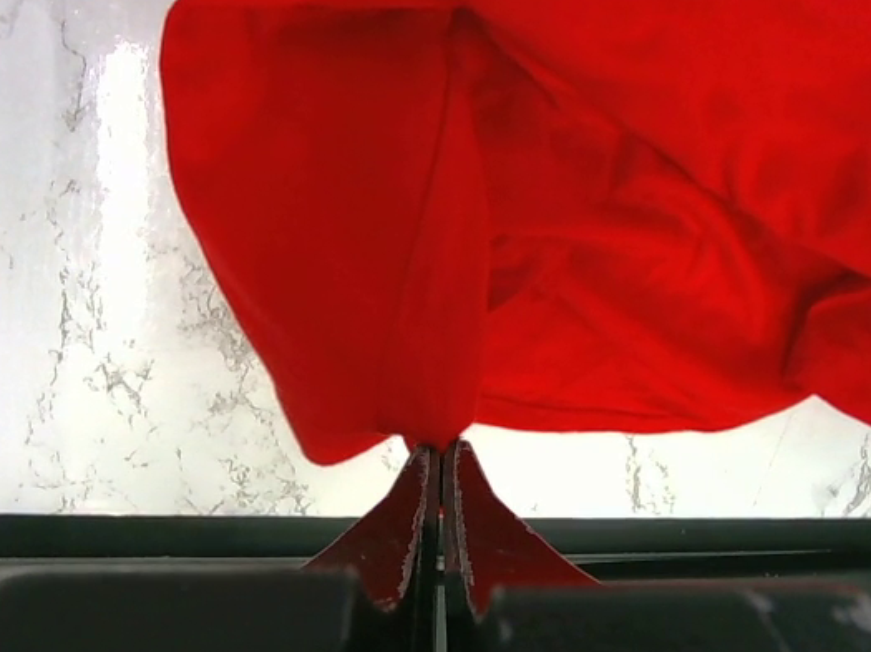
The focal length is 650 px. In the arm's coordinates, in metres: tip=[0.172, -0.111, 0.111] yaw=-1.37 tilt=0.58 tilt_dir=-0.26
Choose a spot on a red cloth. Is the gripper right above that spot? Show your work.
Red cloth: at (629, 203)
Going straight down, the gripper lands at: (383, 357)
Error right in the picture ≈ 0.105 m
Error up in the picture ≈ 0.043 m
Picture right, in the arm's axes = (cos(yaw), sin(yaw)) = (cos(-1.37), sin(-1.37)) = (0.199, -0.980)
Picture up, in the arm's axes = (-sin(yaw), cos(yaw)) = (0.980, 0.199)
Move = error right × picture right + error up × picture up = 0.105 × (0.199, -0.980) + 0.043 × (0.980, 0.199) = (0.063, -0.094) m
Goal = tip + move = (0.172, -0.111) + (0.063, -0.094) = (0.235, -0.205) m
Length of the move = √(0.063² + (-0.094)²) = 0.113 m
Lined up (within 0.02 m)? 0.113 ≥ 0.02, so no
